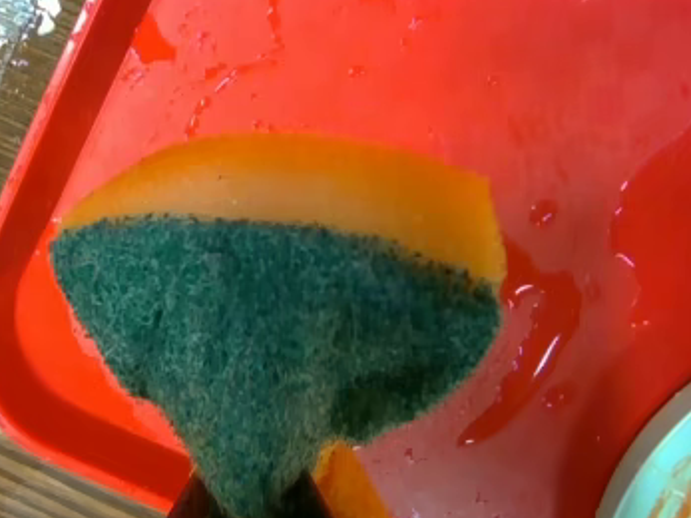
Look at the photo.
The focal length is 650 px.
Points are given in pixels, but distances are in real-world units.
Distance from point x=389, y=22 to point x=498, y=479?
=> 165 millimeters
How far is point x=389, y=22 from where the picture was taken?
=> 200 millimeters
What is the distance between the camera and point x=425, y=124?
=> 209 millimeters
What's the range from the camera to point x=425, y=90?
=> 207 millimeters
